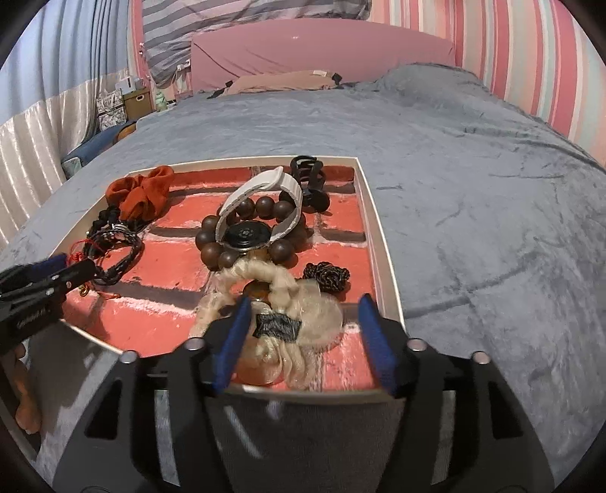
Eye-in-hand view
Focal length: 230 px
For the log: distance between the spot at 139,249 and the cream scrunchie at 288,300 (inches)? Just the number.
6.5
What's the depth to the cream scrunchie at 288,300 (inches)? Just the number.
5.1
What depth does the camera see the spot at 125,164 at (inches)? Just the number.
16.0
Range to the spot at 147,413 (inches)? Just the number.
1.8
